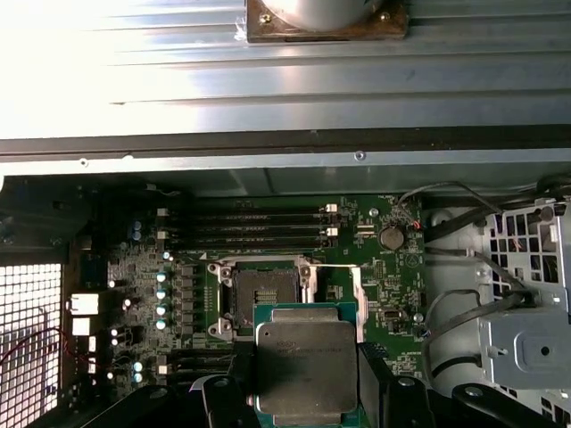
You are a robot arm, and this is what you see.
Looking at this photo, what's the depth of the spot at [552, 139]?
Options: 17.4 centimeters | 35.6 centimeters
17.4 centimeters
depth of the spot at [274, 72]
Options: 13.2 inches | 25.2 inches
13.2 inches
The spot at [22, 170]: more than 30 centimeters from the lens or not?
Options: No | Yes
No
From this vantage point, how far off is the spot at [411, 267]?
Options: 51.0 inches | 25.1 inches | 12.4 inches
12.4 inches
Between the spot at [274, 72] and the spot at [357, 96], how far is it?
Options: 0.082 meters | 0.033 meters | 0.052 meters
0.082 meters
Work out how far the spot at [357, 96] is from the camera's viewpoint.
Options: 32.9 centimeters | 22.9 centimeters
32.9 centimeters
